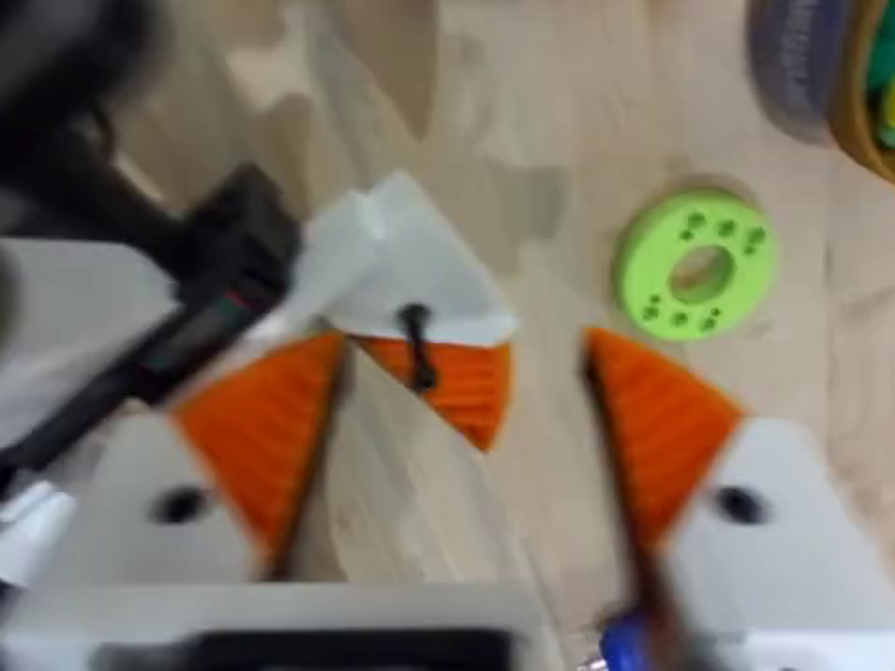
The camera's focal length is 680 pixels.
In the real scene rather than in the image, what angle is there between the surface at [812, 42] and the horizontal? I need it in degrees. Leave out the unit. 84
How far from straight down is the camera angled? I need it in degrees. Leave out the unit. 30
